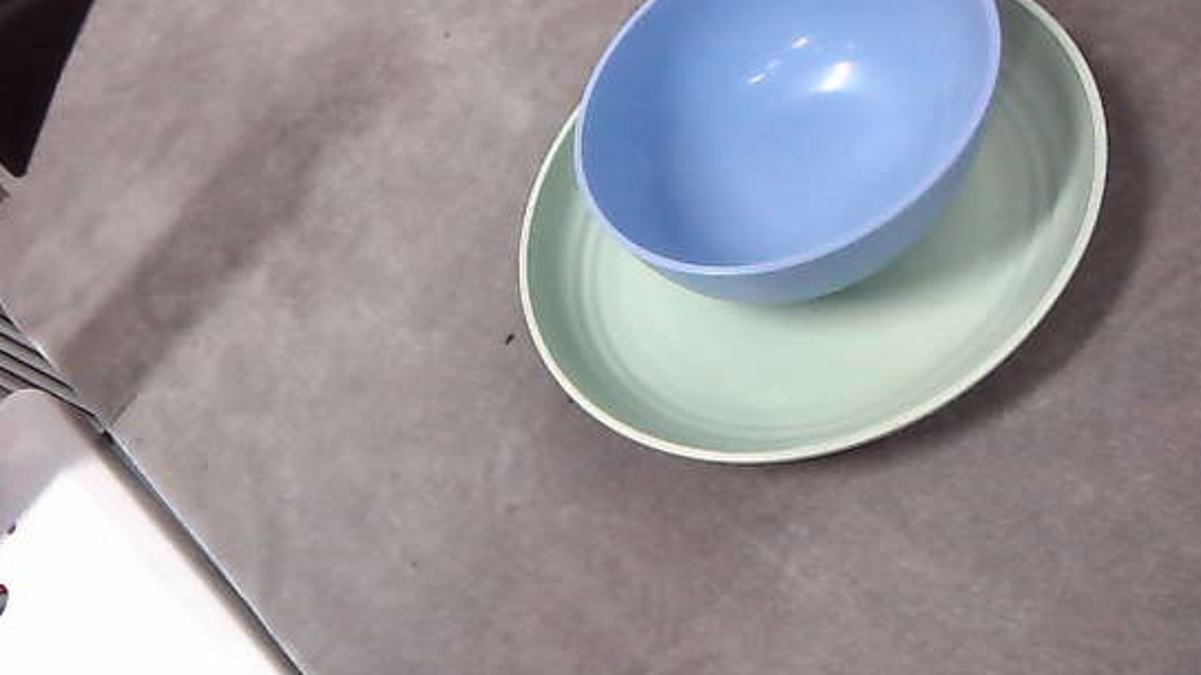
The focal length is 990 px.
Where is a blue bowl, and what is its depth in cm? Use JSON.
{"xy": [779, 120], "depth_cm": 37.0}
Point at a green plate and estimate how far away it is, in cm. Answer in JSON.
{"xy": [691, 375], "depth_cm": 36.0}
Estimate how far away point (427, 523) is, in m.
0.389
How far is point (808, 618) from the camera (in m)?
0.315
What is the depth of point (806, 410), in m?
0.335
